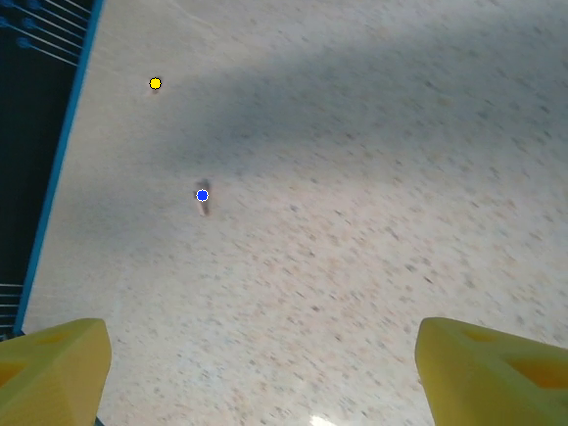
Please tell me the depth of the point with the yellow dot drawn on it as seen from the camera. 485 mm
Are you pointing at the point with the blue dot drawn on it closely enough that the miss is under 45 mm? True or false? False
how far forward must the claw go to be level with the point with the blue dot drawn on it 264 mm
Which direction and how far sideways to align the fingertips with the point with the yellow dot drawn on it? Left 131 mm
